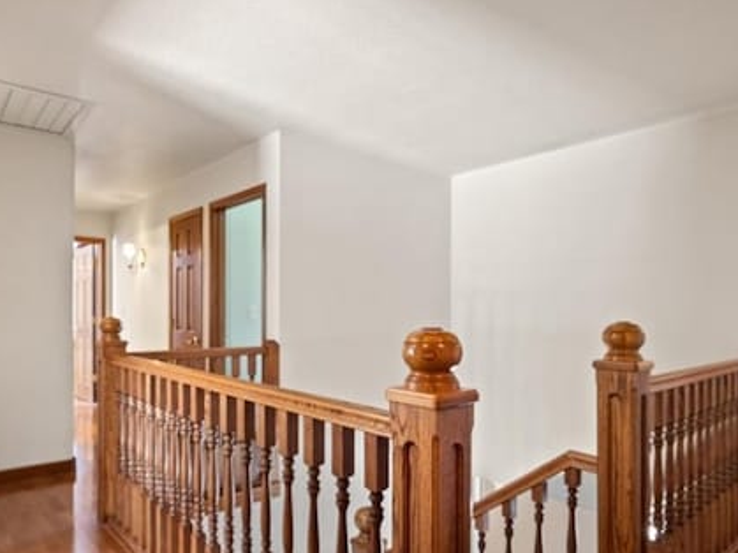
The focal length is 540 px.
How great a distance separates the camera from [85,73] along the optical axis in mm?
2699

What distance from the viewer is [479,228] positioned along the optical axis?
14.4 feet

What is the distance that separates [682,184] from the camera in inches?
135

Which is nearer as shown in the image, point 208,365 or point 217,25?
point 217,25

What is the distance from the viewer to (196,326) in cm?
449

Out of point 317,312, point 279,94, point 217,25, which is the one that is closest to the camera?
point 217,25

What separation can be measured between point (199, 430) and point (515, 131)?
271cm

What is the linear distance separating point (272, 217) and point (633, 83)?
2138 millimetres

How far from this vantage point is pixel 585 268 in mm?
3782

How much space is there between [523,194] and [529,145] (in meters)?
0.41

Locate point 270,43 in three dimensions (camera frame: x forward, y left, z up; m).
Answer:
(2.50, 0.46, 1.05)

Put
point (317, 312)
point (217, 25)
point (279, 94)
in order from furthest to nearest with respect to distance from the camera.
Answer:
point (317, 312) > point (279, 94) > point (217, 25)

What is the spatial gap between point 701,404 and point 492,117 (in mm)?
1904

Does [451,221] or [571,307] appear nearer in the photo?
[571,307]

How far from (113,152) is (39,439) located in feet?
6.97

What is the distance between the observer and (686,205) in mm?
3396

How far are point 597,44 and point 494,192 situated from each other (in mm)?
1828

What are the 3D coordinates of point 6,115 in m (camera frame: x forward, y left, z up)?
(3.17, 2.22, 0.98)

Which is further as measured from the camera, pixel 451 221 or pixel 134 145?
pixel 451 221

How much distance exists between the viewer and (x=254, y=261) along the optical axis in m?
4.72

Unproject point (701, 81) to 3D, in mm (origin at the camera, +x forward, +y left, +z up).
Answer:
(2935, -1630, 952)

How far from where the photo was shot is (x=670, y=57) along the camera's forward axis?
267 centimetres

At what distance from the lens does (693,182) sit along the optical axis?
3.38m
